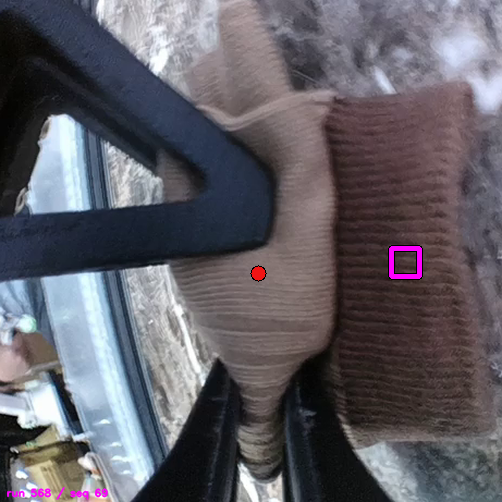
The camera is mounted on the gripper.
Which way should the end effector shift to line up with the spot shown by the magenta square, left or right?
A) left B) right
B

